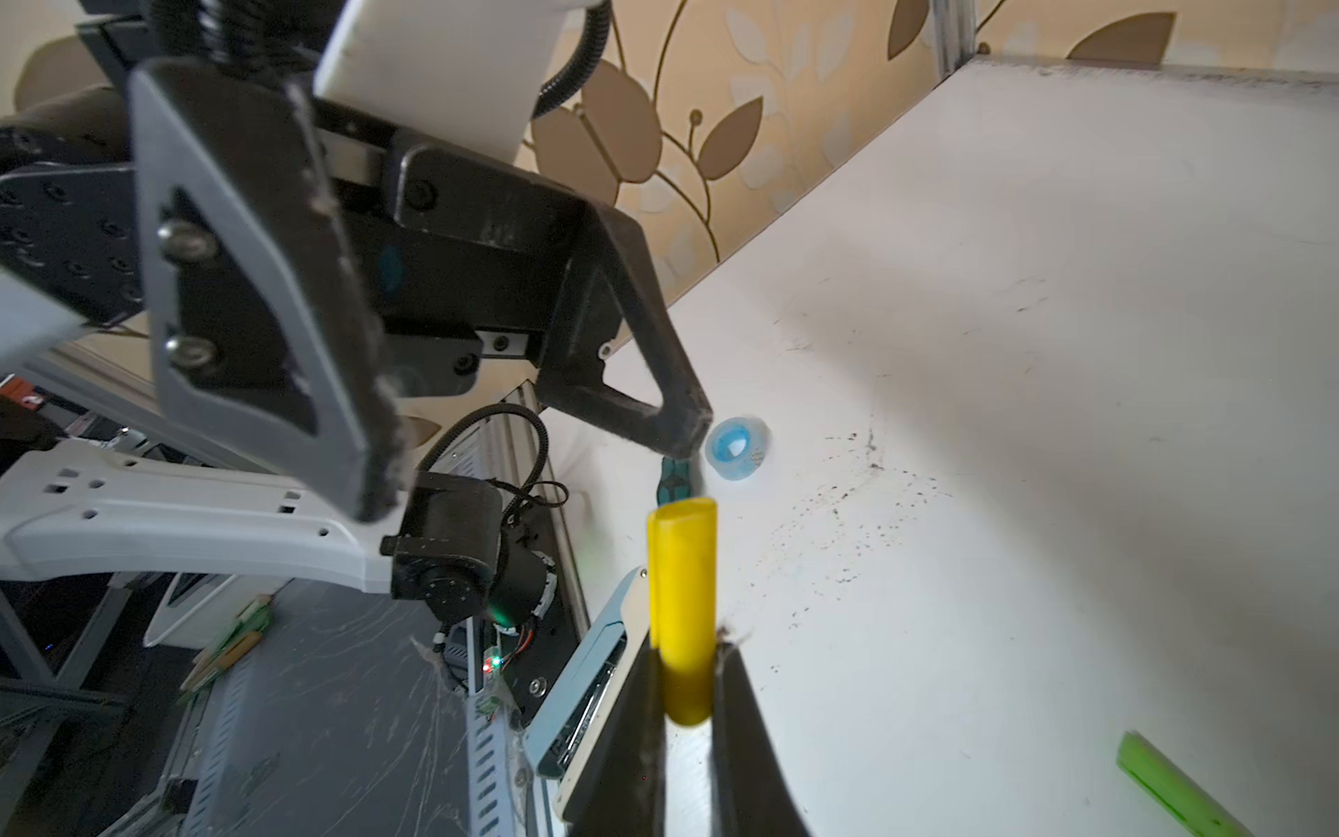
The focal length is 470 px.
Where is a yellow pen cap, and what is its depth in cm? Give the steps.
Position in the image: (681, 602)
Opposite edges: (682, 500), (682, 727)
Size in pixels = 727 - 500 = 227 px
Actual size ≈ 4.3 cm
Distance = focal length * actual size / size in pixels = 470 * 4.3 / 227 = 8.9 cm
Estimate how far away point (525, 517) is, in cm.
49.7
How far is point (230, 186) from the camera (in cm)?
7.5
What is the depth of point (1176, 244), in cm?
34.4
